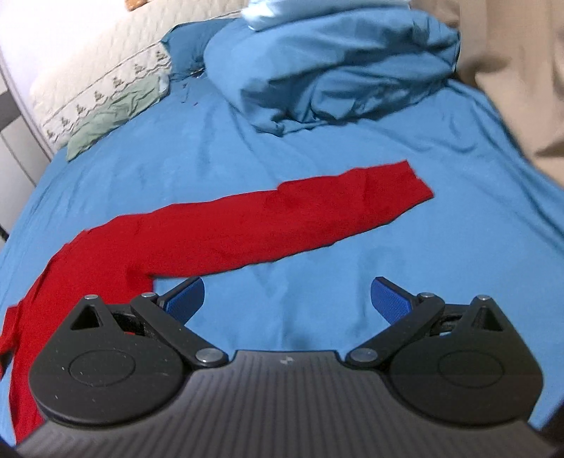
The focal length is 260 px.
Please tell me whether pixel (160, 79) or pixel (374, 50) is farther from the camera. pixel (160, 79)
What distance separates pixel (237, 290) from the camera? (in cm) 28.7
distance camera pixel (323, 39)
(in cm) 35.5
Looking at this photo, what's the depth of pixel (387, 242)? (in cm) 25.8
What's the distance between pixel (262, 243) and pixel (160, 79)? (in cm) 118.3
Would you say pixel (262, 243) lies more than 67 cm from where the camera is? no
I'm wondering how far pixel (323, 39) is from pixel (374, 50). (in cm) 9.2
